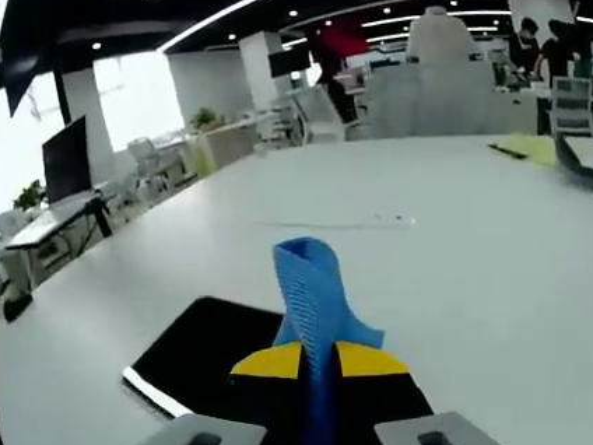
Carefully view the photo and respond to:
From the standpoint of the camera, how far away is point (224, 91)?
5.90 meters

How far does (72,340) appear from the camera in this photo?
0.32 meters

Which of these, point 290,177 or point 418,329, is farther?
point 290,177

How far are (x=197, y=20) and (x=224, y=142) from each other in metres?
2.37

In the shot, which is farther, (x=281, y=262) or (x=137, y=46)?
(x=137, y=46)

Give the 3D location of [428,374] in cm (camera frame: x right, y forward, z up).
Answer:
(10.5, 19.9, -12.3)

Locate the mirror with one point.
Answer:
(196, 353)

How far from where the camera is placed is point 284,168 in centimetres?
87.3

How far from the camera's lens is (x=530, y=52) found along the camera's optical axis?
2.35m

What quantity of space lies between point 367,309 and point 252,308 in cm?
12.7

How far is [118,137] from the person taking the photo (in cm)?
417.4

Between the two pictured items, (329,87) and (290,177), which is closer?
(290,177)

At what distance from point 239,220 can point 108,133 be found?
4.80 metres

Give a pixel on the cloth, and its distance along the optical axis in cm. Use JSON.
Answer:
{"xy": [312, 290], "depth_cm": 12.7}

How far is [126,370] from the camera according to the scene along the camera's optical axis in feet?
0.84

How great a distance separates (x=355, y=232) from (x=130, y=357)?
353 millimetres

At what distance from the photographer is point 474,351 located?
201 millimetres

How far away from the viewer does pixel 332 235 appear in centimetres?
44.5

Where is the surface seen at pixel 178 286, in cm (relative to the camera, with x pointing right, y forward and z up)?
(-17.6, 41.0, -9.5)
